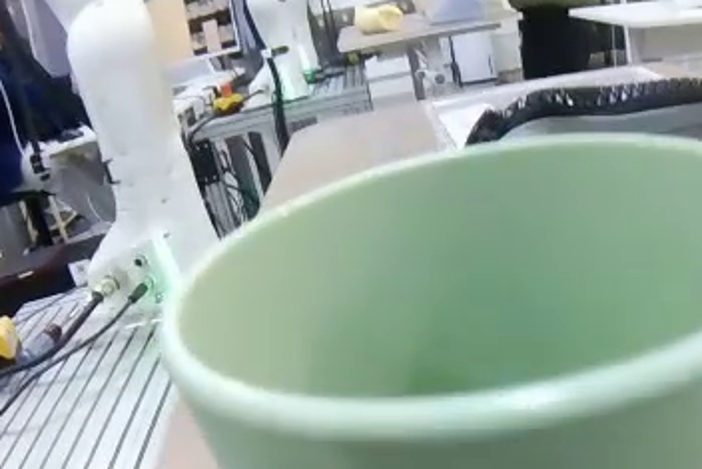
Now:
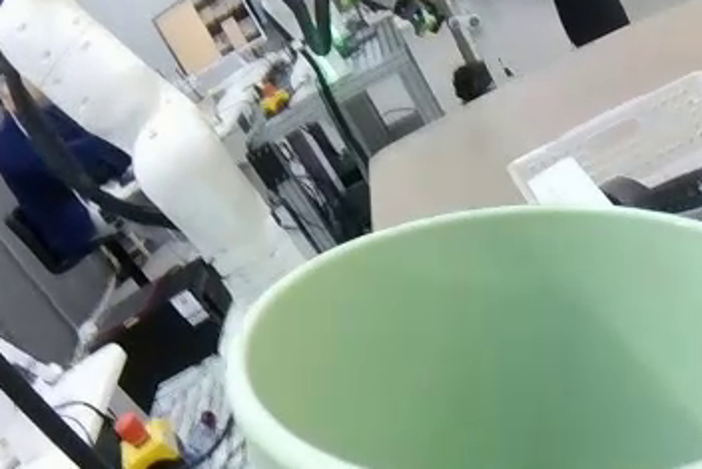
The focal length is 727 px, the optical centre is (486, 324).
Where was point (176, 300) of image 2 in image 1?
[73, 265]
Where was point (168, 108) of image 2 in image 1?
out of view
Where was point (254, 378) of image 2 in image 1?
on the gripper
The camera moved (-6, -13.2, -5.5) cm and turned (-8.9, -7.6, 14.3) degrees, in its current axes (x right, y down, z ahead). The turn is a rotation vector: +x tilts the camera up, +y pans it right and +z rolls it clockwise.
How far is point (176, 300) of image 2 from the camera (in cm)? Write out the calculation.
Match in image 1: (73, 265)
Lens distortion: too large to triangulate
Estimated depth ≈ 195.1 cm
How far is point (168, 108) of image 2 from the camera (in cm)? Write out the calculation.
Match in image 1: out of view, so can't triangulate
Estimated depth ≈ 75.7 cm
